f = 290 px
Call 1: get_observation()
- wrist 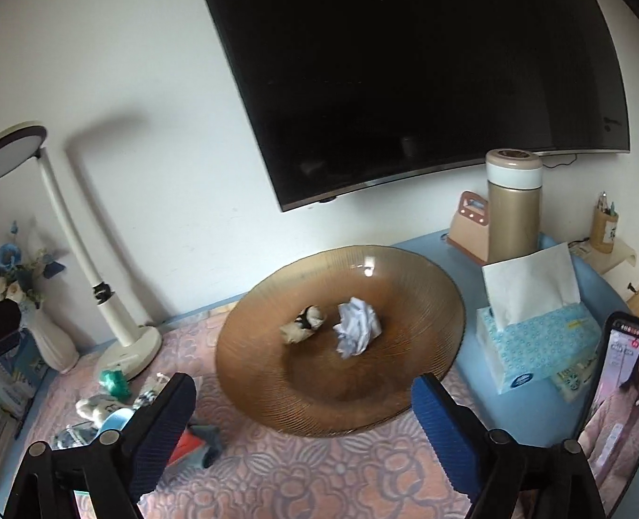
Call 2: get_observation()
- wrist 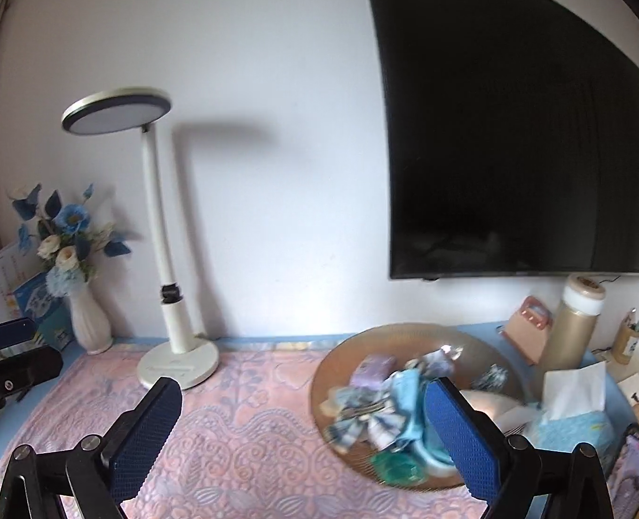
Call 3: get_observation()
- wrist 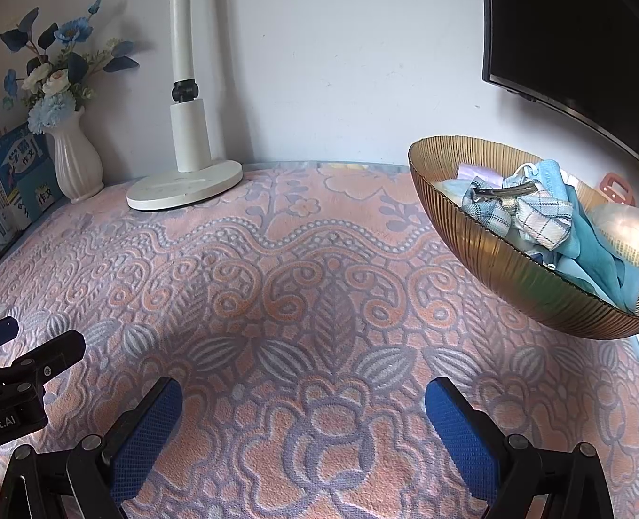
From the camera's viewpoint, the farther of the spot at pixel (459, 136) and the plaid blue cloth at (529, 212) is the spot at pixel (459, 136).
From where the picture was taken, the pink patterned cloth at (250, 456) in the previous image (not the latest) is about 11.5 in away.
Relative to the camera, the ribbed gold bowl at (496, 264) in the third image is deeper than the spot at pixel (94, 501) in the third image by 4.1 in.
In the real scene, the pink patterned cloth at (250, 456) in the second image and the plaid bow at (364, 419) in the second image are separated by 6.1 in, point to point.
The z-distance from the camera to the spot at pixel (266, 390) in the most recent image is 5.4 in.
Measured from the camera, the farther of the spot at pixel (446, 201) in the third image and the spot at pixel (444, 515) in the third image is the spot at pixel (446, 201) in the third image.
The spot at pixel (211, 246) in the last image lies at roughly 9.3 in from the camera.
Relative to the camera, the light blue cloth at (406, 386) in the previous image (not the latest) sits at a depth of 10.8 in.
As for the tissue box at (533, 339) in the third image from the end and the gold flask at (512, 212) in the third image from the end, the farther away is the gold flask.
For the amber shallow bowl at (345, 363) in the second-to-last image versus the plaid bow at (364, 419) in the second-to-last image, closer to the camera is the plaid bow.
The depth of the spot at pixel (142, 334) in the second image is 22.1 in.
